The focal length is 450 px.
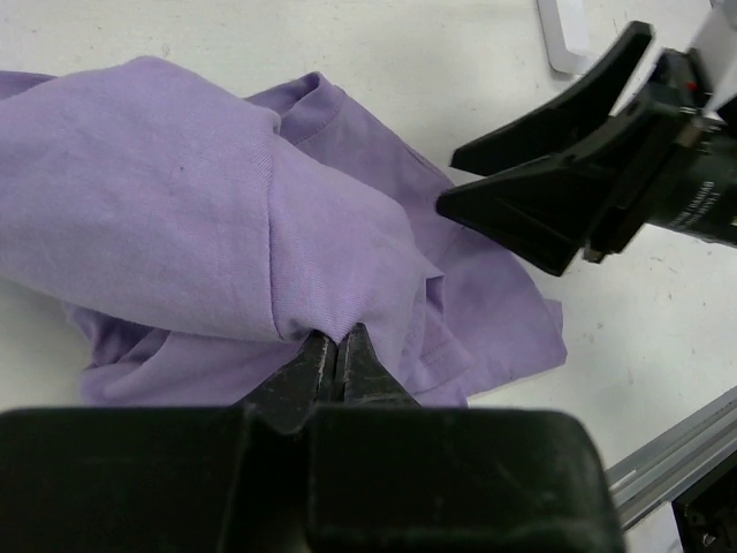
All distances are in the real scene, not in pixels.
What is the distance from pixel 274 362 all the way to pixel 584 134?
21.6cm

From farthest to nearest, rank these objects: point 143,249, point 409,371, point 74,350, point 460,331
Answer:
point 460,331
point 409,371
point 74,350
point 143,249

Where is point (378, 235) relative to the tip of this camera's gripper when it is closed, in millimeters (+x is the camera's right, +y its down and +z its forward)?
(12, -34, 20)

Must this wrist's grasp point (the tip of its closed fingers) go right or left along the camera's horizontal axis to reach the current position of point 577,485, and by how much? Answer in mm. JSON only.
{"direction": "right", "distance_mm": 20}

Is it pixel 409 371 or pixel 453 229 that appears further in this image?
pixel 453 229

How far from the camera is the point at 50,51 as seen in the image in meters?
0.231

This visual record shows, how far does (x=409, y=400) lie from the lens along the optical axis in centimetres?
8.4

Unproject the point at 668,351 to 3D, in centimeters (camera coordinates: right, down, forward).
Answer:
(27.6, 6.4, 40.0)

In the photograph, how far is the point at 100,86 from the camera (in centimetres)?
14.6

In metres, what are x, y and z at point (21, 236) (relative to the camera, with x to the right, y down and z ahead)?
(-0.103, -0.013, 0.136)

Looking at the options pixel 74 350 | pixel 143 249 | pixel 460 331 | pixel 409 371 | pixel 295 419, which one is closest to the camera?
pixel 295 419

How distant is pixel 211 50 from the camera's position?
10.49 inches

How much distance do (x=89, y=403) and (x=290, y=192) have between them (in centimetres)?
14.3

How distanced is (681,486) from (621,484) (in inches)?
3.07

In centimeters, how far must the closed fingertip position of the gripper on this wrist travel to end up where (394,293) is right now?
2.6

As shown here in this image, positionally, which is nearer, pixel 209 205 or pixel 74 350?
pixel 209 205

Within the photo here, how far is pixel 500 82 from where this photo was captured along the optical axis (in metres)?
0.360

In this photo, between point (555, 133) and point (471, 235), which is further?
point (471, 235)

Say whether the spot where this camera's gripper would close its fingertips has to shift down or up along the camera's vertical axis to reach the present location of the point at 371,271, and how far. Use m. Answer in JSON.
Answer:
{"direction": "up", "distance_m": 0.020}

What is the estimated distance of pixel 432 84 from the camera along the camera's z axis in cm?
33.2

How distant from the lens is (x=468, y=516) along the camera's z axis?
3.0 centimetres

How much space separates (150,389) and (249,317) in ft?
0.269

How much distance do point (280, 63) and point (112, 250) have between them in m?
0.195

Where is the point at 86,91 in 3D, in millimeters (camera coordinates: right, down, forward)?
(-88, -61, 145)

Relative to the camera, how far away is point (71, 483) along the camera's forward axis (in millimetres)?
31

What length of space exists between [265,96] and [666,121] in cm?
20.4

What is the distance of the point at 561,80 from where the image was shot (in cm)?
39.1
